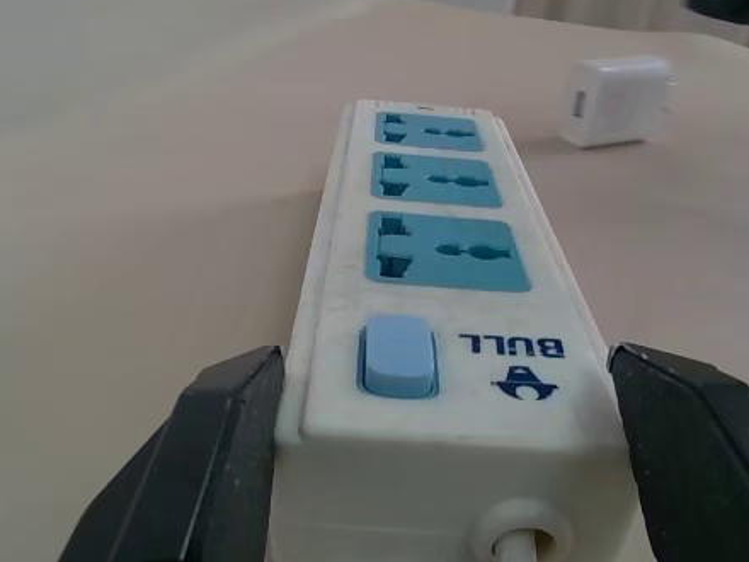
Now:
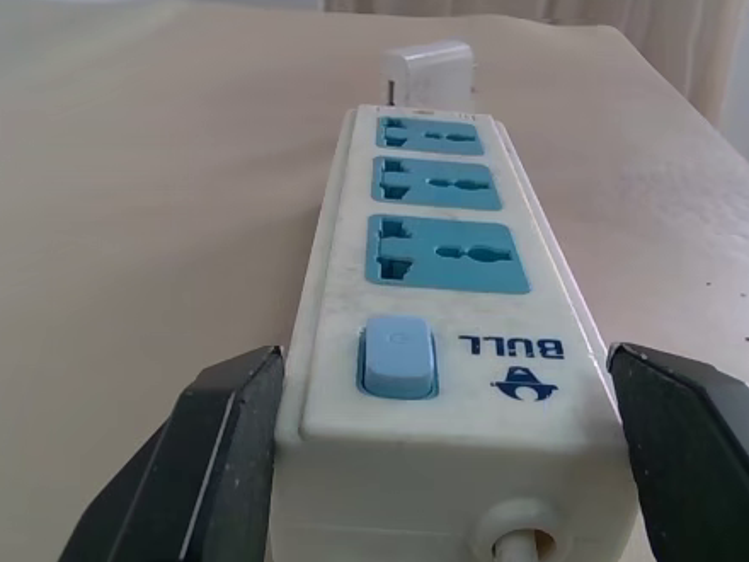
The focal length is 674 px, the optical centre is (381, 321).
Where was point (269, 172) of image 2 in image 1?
hidden
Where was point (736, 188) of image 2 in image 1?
out of view
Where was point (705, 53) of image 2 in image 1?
out of view
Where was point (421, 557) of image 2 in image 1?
moved
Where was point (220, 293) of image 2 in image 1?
hidden
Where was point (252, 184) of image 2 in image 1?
hidden
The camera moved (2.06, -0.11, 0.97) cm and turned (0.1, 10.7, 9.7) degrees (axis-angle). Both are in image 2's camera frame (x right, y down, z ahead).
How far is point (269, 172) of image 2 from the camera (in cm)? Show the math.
In image 1: hidden, so can't triangulate
Estimated depth ≈ 25.8 cm
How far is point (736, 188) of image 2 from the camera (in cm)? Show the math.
In image 1: out of view, so can't triangulate
Estimated depth ≈ 27.0 cm
